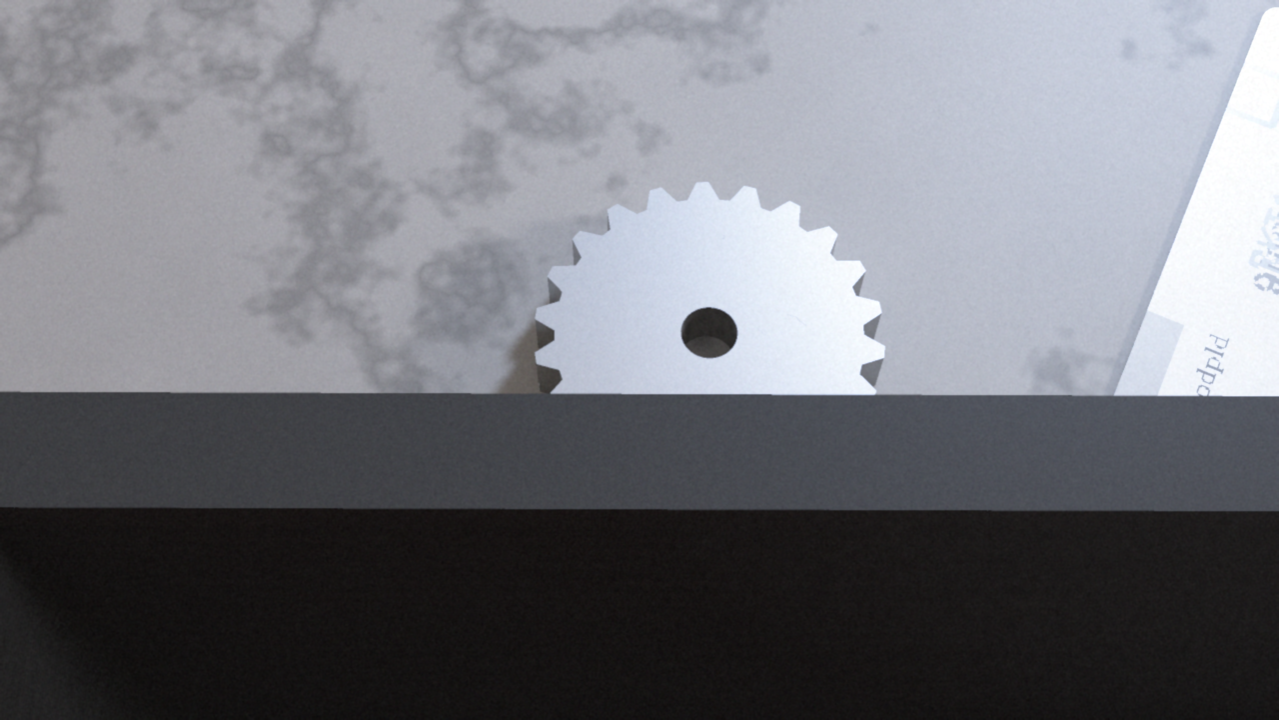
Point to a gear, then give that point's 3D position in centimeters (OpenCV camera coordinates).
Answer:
(709, 291), at (1.0, -1.0, 25.4)

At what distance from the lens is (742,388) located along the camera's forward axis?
0.811ft

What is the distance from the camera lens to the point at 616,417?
0.125 m

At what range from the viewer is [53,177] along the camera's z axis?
0.274 meters

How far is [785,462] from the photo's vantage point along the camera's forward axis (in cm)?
12.4

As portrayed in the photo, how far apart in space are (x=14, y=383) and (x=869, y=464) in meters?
0.174

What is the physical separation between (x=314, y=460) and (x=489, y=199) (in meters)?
0.152

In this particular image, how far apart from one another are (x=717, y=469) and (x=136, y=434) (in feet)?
0.139

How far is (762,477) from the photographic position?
4.85 inches

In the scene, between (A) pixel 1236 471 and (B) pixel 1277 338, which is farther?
(B) pixel 1277 338

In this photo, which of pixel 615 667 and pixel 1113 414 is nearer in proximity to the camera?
pixel 1113 414

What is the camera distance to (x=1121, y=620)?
0.146 meters

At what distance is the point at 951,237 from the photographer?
27.0 cm

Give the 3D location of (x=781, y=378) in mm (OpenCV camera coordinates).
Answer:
(21, 3, 248)

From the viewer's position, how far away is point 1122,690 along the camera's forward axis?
16.7cm

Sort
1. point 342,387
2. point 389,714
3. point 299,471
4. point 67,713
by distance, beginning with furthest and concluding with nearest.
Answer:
1. point 342,387
2. point 389,714
3. point 67,713
4. point 299,471

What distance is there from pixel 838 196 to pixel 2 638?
17.1 centimetres

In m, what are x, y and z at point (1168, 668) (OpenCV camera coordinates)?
(0.050, 0.029, 0.160)
